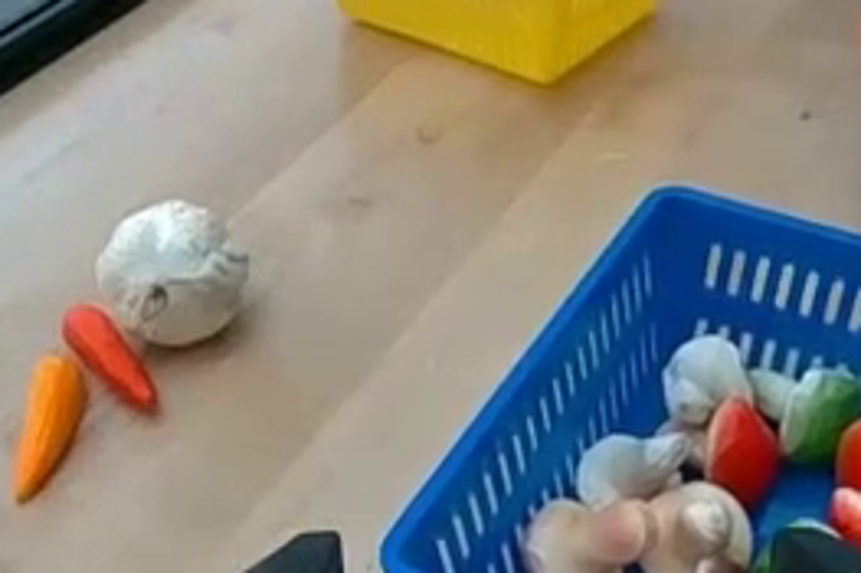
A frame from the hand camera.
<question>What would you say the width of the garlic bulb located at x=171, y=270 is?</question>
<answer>I'd estimate 1.8 inches.</answer>
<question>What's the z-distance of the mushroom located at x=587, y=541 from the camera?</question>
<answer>Looks like 10.2 inches.</answer>
